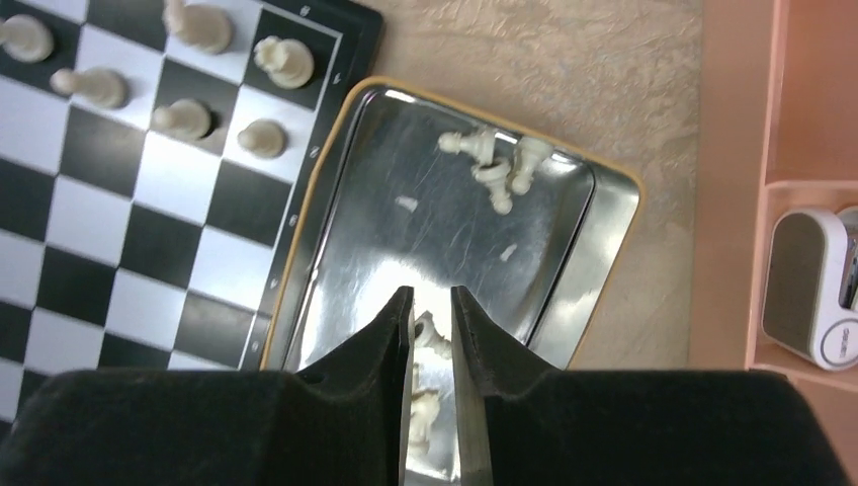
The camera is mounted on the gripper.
Looking at the image, how far left or right of the fingertips is the silver tray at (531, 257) (m)? Tell me briefly. Something like 0.048 m to the right.
The gripper needs to line up with the board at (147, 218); what side-to-side move does that take (m)? Tell me briefly. Roughly 0.126 m to the left for the board.
remaining gripper advance to the board (m)? Answer in a sentence. That'd be 0.049 m.
